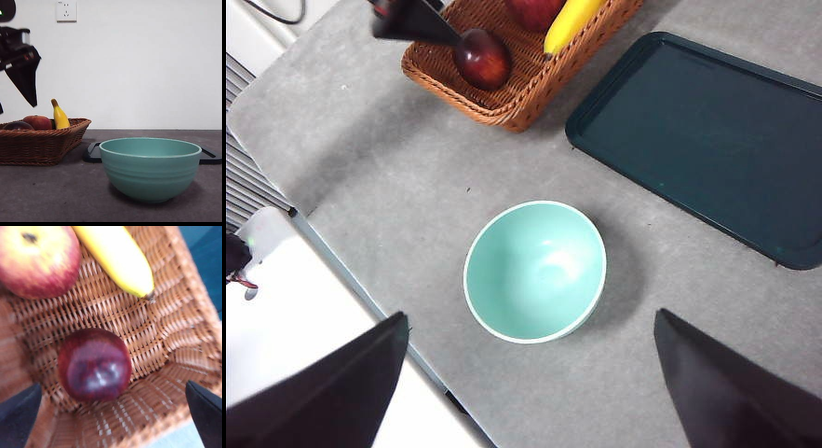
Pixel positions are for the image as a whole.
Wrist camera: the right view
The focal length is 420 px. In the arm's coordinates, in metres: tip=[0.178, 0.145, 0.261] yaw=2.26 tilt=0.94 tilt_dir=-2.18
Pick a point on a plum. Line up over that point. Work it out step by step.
Plum: pixel (484, 57)
Where the gripper would land: (636, 412)
Offset right in the image ≈ -0.116 m
Offset up in the image ≈ 0.353 m
Image right, in the arm's axes = (cos(yaw), sin(yaw)) = (cos(2.26), sin(2.26)) = (-0.636, 0.772)
Image up, in the arm's axes = (-sin(yaw), cos(yaw)) = (-0.772, -0.636)
Move = offset right · image right + offset up · image up = -0.116 · (-0.636, 0.772) + 0.353 · (-0.772, -0.636) = (-0.199, -0.314) m
New position = tip + move = (0.178, 0.145) + (-0.199, -0.314) = (-0.021, -0.169) m
Distance to move = √((-0.199)² + (-0.314)²) = 0.372 m
Lined up before moving (within 0.02 m)? 0.372 ≥ 0.02, so no
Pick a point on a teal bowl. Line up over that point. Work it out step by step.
Teal bowl: pixel (535, 272)
Where the gripper would land: (636, 412)
Offset right in the image ≈ -0.079 m
Offset up in the image ≈ 0.122 m
Image right, in the arm's axes = (cos(yaw), sin(yaw)) = (cos(2.26), sin(2.26)) = (-0.636, 0.772)
Image up, in the arm's axes = (-sin(yaw), cos(yaw)) = (-0.772, -0.636)
Move = offset right · image right + offset up · image up = -0.079 · (-0.636, 0.772) + 0.122 · (-0.772, -0.636) = (-0.044, -0.139) m
New position = tip + move = (0.178, 0.145) + (-0.044, -0.139) = (0.134, 0.006) m
Distance to move = √((-0.044)² + (-0.139)²) = 0.146 m
Lined up before moving (within 0.02 m)? 0.146 ≥ 0.02, so no
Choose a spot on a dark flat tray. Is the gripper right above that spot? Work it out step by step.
Dark flat tray: pixel (709, 130)
Where the gripper would land: (636, 412)
Offset right in the image ≈ 0.096 m
Offset up in the image ≈ 0.239 m
Image right, in the arm's axes = (cos(yaw), sin(yaw)) = (cos(2.26), sin(2.26)) = (-0.636, 0.772)
Image up, in the arm's axes = (-sin(yaw), cos(yaw)) = (-0.772, -0.636)
Move = offset right · image right + offset up · image up = 0.096 · (-0.636, 0.772) + 0.239 · (-0.772, -0.636) = (-0.246, -0.078) m
New position = tip + move = (0.178, 0.145) + (-0.246, -0.078) = (-0.068, 0.067) m
Distance to move = √((-0.246)² + (-0.078)²) = 0.258 m
Lined up (within 0.02 m)? 0.258 ≥ 0.02, so no
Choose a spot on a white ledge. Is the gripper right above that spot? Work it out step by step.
White ledge: pixel (309, 325)
Where the gripper would land: (636, 412)
Offset right in the image ≈ -0.335 m
Offset up in the image ≈ 0.092 m
Image right, in the arm's axes = (cos(yaw), sin(yaw)) = (cos(2.26), sin(2.26)) = (-0.636, 0.772)
Image up, in the arm's axes = (-sin(yaw), cos(yaw)) = (-0.772, -0.636)
Move = offset right · image right + offset up · image up = -0.335 · (-0.636, 0.772) + 0.092 · (-0.772, -0.636) = (0.142, -0.317) m
New position = tip + move = (0.178, 0.145) + (0.142, -0.317) = (0.320, -0.172) m
Distance to move = √(0.142² + (-0.317)²) = 0.347 m
Lined up (within 0.02 m)? 0.347 ≥ 0.02, so no
